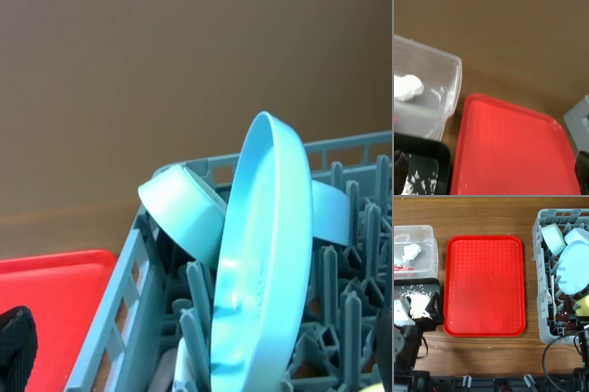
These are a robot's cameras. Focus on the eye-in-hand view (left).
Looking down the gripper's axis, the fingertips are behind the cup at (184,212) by 21.3 cm.
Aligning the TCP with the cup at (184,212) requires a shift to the left.
